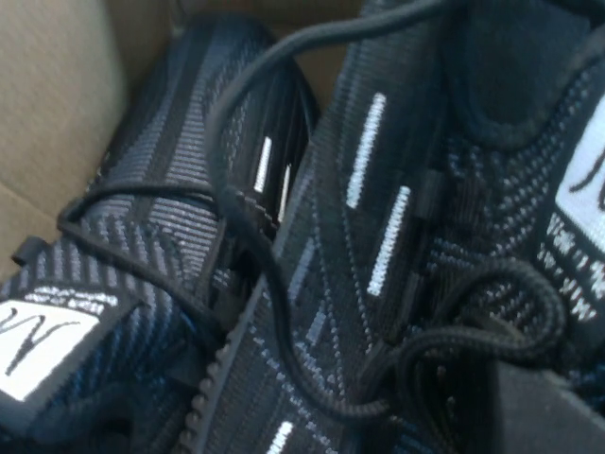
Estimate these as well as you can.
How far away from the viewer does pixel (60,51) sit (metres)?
Approx. 0.206 m.
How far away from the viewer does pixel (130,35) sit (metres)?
Approx. 0.237 m.
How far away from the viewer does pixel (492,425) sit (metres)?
Approx. 0.073 m.
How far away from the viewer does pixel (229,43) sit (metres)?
Approx. 0.237 m.
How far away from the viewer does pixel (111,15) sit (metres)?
Approx. 0.226 m.
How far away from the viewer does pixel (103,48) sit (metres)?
Approx. 0.225 m.
